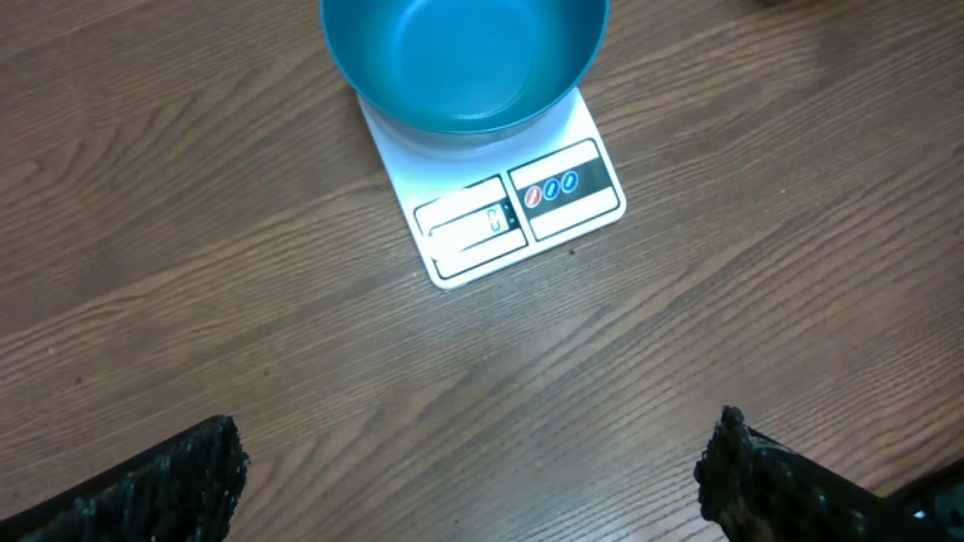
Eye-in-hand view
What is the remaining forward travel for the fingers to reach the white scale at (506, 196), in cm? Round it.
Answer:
Approximately 27 cm
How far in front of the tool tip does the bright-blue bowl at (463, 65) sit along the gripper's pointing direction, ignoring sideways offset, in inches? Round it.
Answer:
Approximately 12 in
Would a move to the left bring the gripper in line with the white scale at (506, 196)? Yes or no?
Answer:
No
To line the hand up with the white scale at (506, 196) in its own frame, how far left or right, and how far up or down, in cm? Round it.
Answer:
2 cm right, 3 cm down
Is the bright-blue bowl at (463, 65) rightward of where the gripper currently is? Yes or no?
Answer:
No
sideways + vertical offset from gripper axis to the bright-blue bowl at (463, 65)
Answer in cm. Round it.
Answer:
1 cm left, 5 cm up
